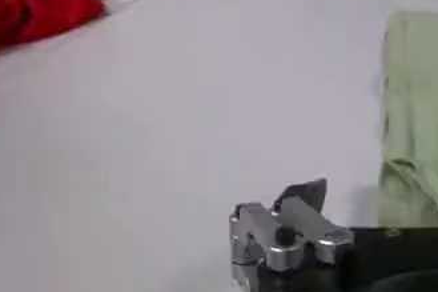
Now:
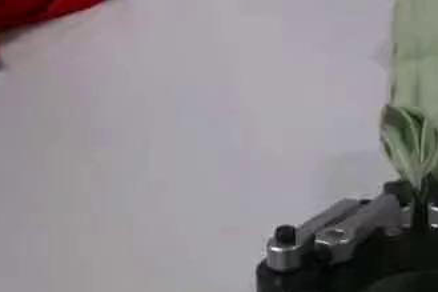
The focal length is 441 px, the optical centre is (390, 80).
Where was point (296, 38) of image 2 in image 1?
[279, 74]
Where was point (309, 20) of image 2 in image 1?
[294, 55]
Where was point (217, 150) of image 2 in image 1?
[186, 204]
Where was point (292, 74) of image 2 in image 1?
[273, 116]
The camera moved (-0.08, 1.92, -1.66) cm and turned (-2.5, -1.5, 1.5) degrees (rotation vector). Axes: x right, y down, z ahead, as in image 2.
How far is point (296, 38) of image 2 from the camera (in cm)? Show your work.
Match in image 1: (279, 74)
Lens distortion: small
Without the rotation = (279, 74) rotated by (2.5, 1.5, -1.5) degrees = (291, 58)
Disparity in y = 58 - 38 = 20 px
Pixels from centre = 58 - 80 = -22 px
Depth = (focal length · move down - pixels from centre · move ahead) / disparity = (441 · 1.92 - (-22) · (-1.66)) / 20 = (846.72 - 36.52) / 20 = 810.2 / 20 = 40.5 cm
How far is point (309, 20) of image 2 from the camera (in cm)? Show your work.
Match in image 1: (294, 55)
Lens distortion: small
Without the rotation = (294, 55) rotated by (2.5, 1.5, -1.5) degrees = (305, 38)
Disparity in y = 38 - 20 = 18 px
Pixels from centre = 38 - 80 = -42 px
Depth = (focal length · move down - pixels from centre · move ahead) / disparity = (441 · 1.92 - (-42) · (-1.66)) / 18 = (846.72 - 69.72) / 18 = 777 / 18 = 43.2 cm
